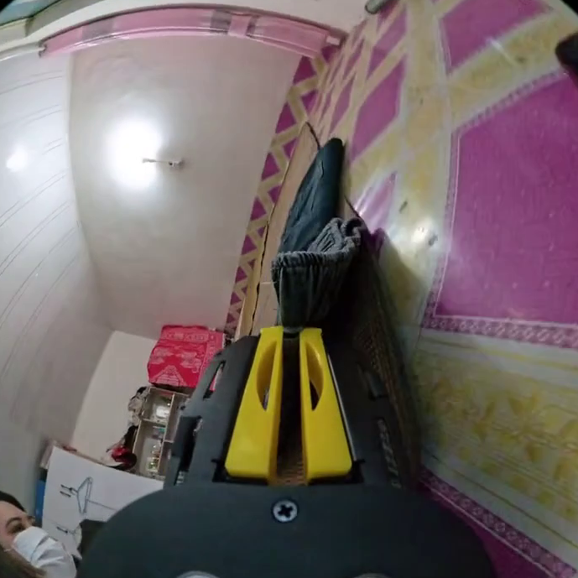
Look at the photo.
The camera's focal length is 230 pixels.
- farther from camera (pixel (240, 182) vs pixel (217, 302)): pixel (217, 302)
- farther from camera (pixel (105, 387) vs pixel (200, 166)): pixel (105, 387)
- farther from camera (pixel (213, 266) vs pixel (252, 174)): pixel (213, 266)
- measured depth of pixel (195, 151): 1.84m
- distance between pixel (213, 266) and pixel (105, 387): 2.65m
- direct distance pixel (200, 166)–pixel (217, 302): 1.81m
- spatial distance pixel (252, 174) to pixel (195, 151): 0.55m
